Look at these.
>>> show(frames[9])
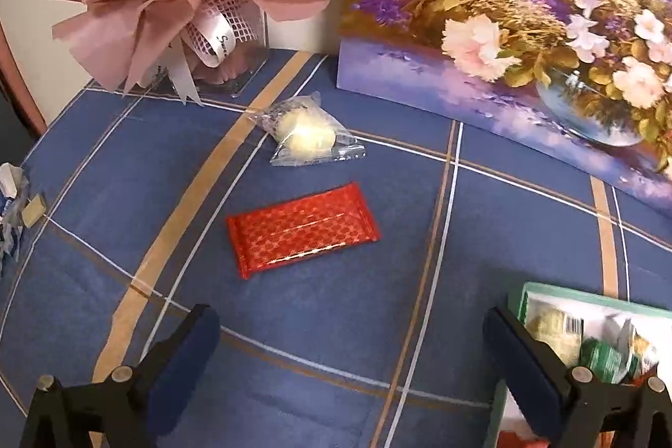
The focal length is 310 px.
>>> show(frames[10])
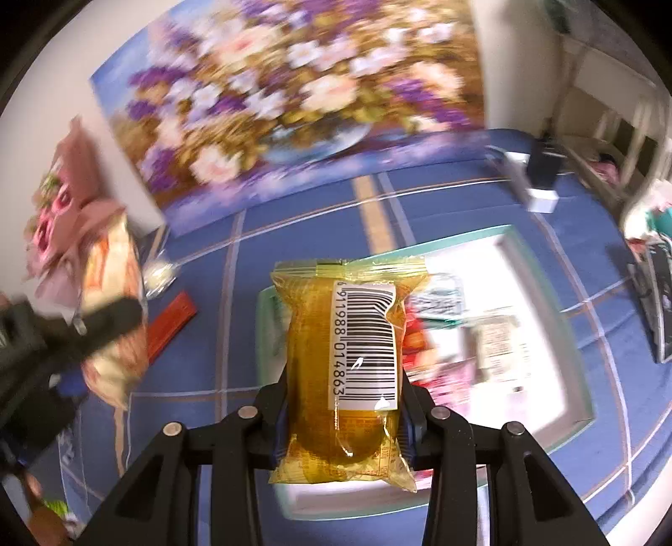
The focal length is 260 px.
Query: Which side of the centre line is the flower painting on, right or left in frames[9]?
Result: Right.
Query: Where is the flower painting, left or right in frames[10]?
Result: Left.
